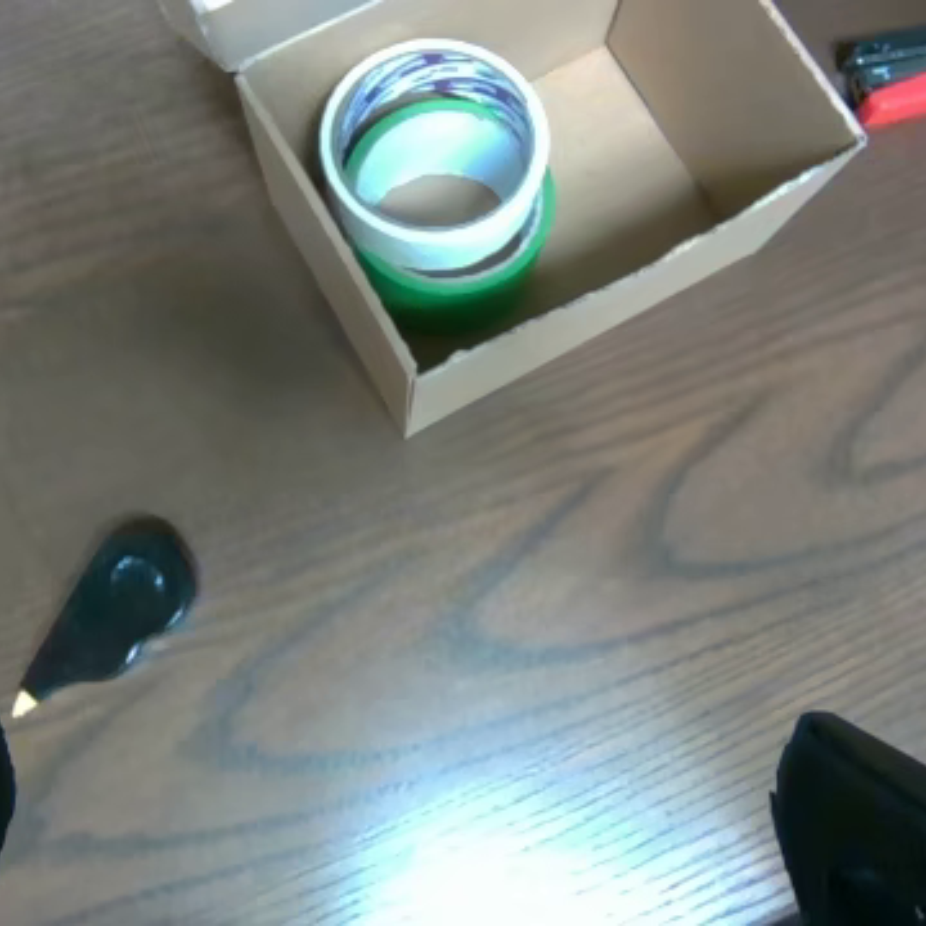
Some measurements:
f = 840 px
If the hand sits mid-frame, which side of it, left or right, has more room to spare because of the box at <703, 124>? Left.
Which border of the image, left or right, is nearer to the box at <703, 124>? Right.
